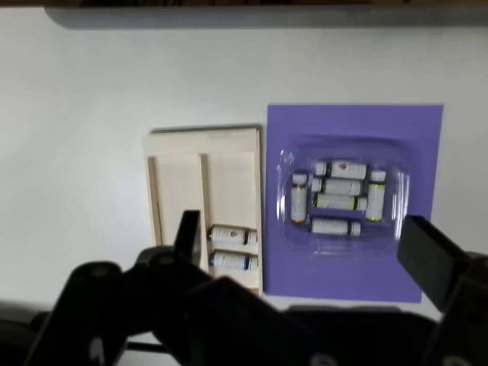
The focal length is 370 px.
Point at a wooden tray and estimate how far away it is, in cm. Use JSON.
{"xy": [203, 142], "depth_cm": 58.0}
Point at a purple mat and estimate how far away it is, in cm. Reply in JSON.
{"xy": [337, 279], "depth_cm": 62.9}
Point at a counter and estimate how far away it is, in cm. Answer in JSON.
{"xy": [32, 101], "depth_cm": 62.8}
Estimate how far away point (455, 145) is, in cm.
57.0
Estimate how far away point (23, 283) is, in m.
0.70
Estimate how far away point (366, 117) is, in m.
0.57
